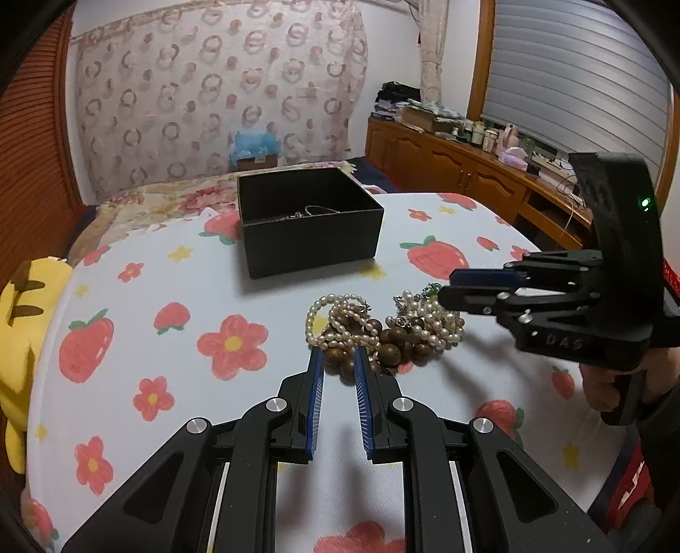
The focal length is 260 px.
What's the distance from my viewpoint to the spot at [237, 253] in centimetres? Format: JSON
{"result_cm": 25.9}
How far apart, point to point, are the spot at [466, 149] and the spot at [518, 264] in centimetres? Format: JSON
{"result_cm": 150.2}
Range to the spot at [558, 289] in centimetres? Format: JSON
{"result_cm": 14.4}
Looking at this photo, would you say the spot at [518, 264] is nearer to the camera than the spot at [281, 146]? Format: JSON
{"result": true}
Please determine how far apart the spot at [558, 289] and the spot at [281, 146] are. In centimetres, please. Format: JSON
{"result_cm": 215.8}
